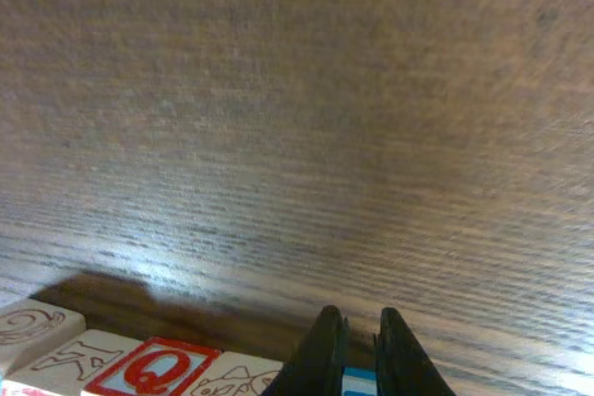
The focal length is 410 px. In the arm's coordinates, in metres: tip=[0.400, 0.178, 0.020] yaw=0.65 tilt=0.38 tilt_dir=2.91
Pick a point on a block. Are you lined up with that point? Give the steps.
Block: at (51, 381)
Where the gripper would land: (381, 280)
Offset right in the image ≈ -0.097 m
Offset up in the image ≈ -0.032 m
Image right, in the arm's axes = (cos(yaw), sin(yaw)) = (cos(0.65), sin(0.65)) = (0.796, 0.605)
Image up, in the arm's axes = (-sin(yaw), cos(yaw)) = (-0.605, 0.796)
Move = offset right × image right + offset up × image up = -0.097 × (0.796, 0.605) + (-0.032) × (-0.605, 0.796) = (-0.058, -0.084) m
Target = tip + move = (0.400, 0.178) + (-0.058, -0.084) = (0.342, 0.094) m
Distance to move = √((-0.058)² + (-0.084)²) = 0.102 m
Lined up (within 0.02 m)? 0.102 ≥ 0.02, so no
